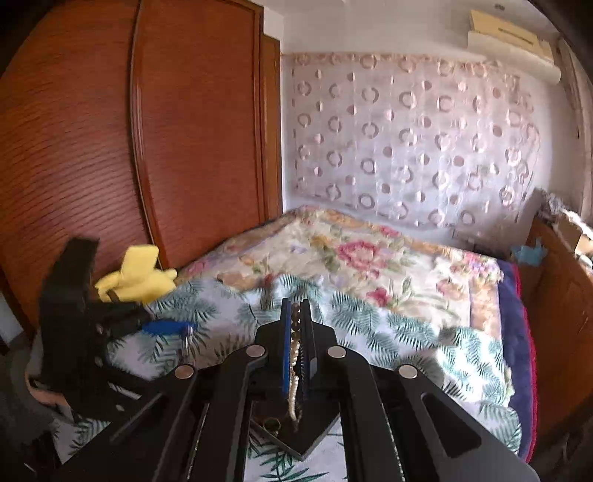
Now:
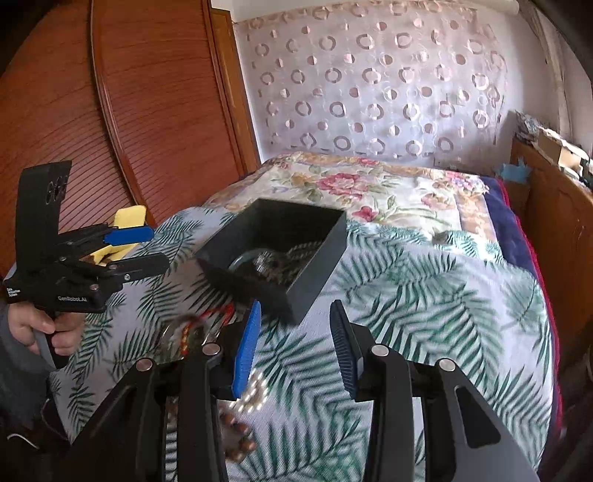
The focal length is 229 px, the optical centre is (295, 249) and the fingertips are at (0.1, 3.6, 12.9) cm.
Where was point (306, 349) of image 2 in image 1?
[307, 479]
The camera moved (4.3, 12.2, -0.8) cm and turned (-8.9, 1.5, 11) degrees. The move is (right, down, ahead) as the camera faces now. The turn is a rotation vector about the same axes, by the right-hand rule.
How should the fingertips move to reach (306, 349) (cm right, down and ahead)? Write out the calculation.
In image 1: (307, 479)
Lens distortion: too large to triangulate
Depth by eye: about 19.1 cm
Right of the camera: about 1.0 cm
Down from the camera: about 8.9 cm
From the fingertips = (right, down, depth) - fingertips = (1.0, 8.9, 19.1) - (0.1, 3.6, 12.9) = (0.9, 5.3, 6.2) cm
Is that point where the fingertips would close? no
